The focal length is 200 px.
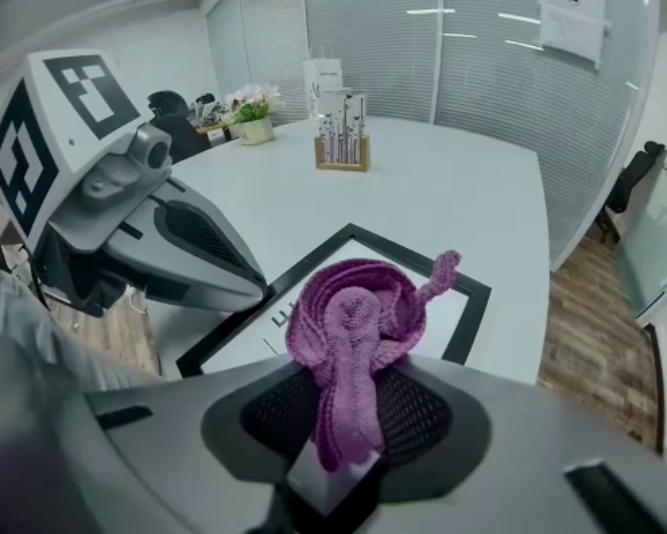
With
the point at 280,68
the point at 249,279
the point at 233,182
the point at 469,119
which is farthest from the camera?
the point at 280,68

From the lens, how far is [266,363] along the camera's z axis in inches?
3.47

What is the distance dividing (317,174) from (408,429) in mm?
375

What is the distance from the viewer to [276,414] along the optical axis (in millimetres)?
69

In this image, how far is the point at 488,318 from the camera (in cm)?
13.8

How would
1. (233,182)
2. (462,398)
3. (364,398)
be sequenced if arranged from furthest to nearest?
(233,182) > (364,398) > (462,398)

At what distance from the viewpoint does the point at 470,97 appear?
2.654 feet

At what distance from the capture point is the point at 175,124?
1.893ft

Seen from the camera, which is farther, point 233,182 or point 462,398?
point 233,182

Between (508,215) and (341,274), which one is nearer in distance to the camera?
(341,274)

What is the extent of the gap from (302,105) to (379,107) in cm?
83.5

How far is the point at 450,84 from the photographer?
0.829m

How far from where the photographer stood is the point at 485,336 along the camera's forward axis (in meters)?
0.130

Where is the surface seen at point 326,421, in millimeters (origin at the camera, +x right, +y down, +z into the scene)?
(-4, 73, 84)

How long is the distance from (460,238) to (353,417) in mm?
210

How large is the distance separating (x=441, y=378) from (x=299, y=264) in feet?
0.479

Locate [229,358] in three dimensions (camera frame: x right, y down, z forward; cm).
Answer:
(-7.6, 6.7, 13.5)

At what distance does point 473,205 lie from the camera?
0.813ft

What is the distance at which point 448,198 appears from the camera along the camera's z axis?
26.4 cm

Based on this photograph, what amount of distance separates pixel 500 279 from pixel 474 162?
14.31 inches

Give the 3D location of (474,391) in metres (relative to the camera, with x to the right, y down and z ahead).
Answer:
(0.048, 0.044, 0.056)

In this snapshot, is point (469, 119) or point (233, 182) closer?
point (233, 182)

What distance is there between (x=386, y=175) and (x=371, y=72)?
4.659ft
